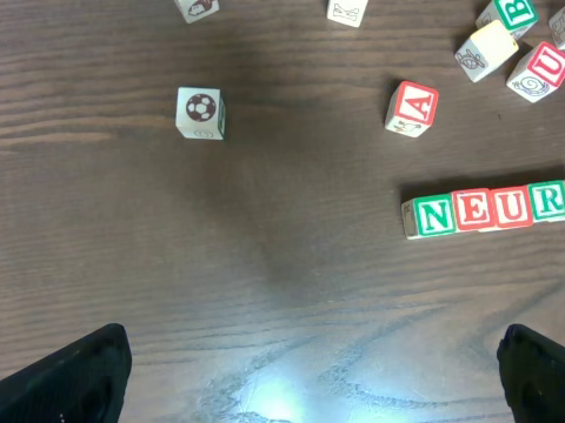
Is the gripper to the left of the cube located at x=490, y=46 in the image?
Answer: yes
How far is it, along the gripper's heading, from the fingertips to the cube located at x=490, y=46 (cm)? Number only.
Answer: 25.5
